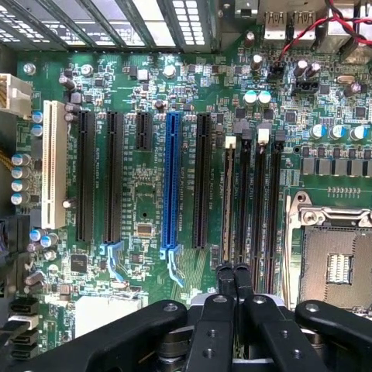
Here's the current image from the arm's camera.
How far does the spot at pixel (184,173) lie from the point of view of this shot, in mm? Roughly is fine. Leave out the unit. 211
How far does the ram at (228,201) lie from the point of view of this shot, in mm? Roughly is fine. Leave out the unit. 204
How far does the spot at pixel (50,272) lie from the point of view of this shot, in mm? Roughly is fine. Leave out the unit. 226
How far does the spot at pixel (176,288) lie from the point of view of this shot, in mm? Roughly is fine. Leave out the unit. 214
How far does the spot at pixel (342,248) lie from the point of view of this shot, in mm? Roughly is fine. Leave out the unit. 196
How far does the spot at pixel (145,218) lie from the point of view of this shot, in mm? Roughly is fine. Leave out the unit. 216
